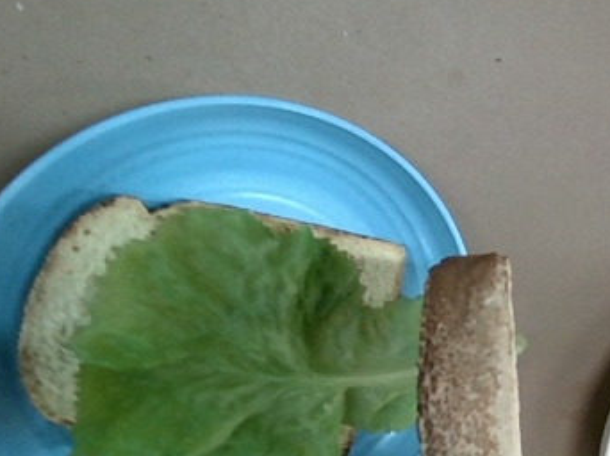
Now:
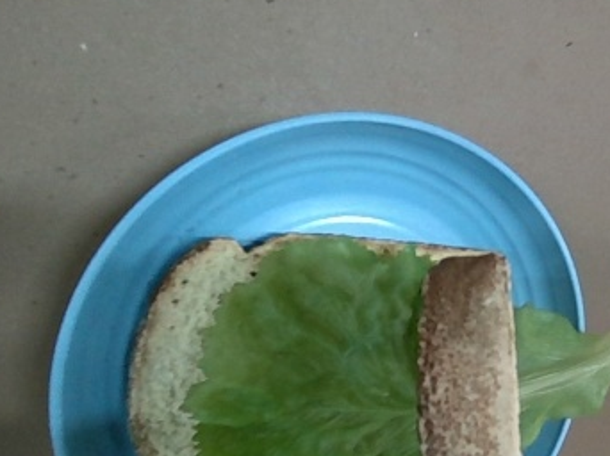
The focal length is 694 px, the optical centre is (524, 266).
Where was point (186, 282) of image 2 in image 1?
[88, 232]
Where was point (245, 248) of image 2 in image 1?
[149, 209]
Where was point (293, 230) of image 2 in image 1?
[199, 198]
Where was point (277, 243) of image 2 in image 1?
[180, 208]
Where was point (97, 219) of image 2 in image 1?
[15, 165]
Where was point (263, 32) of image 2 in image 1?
[195, 14]
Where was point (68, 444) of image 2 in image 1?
out of view
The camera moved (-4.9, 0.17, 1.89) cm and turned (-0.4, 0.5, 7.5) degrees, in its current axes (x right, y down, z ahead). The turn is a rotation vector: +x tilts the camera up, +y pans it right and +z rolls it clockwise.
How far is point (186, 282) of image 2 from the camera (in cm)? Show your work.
In image 1: (88, 232)
Lens distortion: small
Corrected for the turn = (88, 232) rotated by (0.4, -0.5, -7.5) degrees = (78, 285)
Parallax in x = 78 - 186 = -108 px
Pixels from centre = 78 - 524 = -446 px
Depth = (focal length * move right - pixels from centre * move ahead) / parallax = (694 * (-4.9) - (-446) * 1.89) / (-108) = (-3400.6 - (-842.94)) / (-108) = -2557.66 / (-108) = 23.7 cm
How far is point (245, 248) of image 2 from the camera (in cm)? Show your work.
In image 1: (149, 209)
Lens distortion: small
Corrected for the turn = (149, 209) rotated by (0.4, -0.5, -7.5) degrees = (136, 254)
Parallax in x = 136 - 245 = -109 px
Pixels from centre = 136 - 524 = -388 px
Depth = (focal length * move right - pixels from centre * move ahead) / parallax = (694 * (-4.9) - (-388) * 1.89) / (-109) = (-3400.6 - (-733.32)) / (-109) = -2667.28 / (-109) = 24.5 cm
